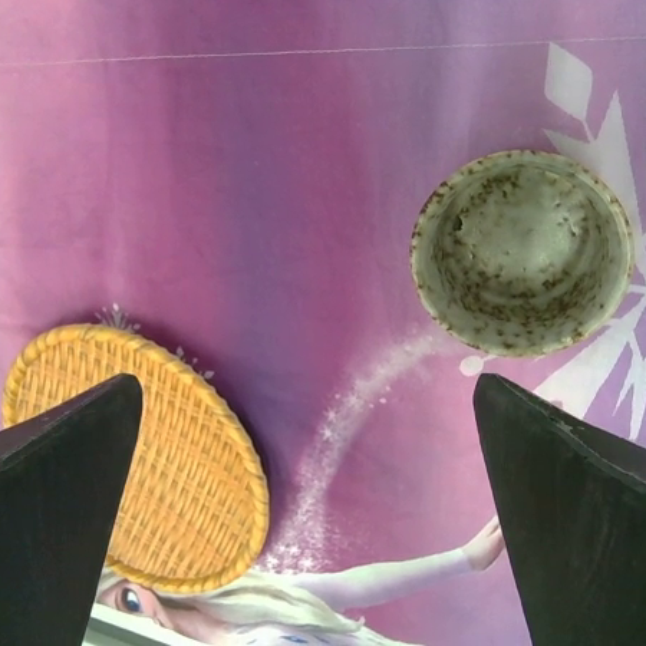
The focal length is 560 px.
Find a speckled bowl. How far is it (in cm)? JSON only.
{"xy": [523, 240], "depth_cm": 21.7}
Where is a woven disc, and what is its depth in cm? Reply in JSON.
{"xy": [191, 530], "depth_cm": 33.4}
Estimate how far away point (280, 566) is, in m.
0.329
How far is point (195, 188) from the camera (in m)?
0.262
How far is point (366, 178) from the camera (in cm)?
23.3
